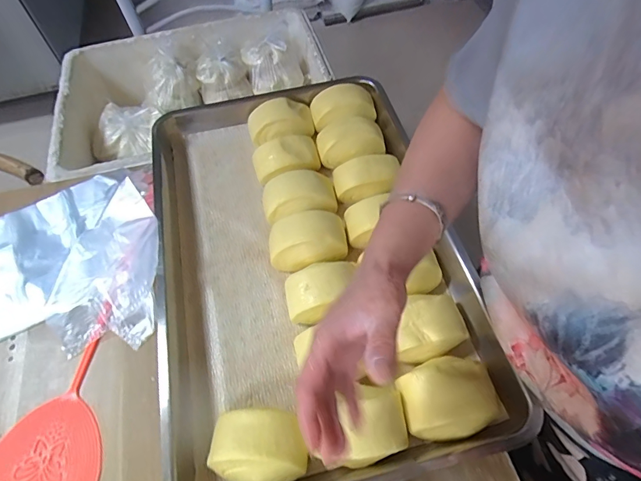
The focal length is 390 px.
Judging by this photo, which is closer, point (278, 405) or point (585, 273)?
point (585, 273)

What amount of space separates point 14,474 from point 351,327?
0.472 meters

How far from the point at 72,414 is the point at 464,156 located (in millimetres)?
558

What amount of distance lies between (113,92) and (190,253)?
0.664 metres

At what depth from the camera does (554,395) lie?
0.878 ft

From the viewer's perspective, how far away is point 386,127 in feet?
2.163

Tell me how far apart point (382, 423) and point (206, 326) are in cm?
25.3

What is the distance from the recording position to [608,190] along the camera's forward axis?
0.203m

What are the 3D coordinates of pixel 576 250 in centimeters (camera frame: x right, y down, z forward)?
(14.4, 0.5, 22.5)

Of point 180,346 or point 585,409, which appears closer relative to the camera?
point 585,409

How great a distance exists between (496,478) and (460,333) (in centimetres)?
16.7

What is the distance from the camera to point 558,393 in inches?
10.43

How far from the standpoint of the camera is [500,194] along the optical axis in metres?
0.254

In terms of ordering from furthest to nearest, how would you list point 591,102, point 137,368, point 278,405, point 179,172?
point 179,172, point 137,368, point 278,405, point 591,102

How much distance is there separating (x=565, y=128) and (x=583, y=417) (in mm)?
174

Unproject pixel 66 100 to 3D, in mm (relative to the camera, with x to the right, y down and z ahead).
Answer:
(-557, -306, 845)

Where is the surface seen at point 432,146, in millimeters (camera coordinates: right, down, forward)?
(107, -90, 380)

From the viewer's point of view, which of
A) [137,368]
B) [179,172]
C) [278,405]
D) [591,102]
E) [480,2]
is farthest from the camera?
[480,2]

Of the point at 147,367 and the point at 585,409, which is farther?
the point at 147,367

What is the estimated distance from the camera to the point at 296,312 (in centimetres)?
48.8

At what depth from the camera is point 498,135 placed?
0.248m

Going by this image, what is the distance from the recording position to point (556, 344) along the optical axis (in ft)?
0.776

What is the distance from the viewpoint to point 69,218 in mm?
647
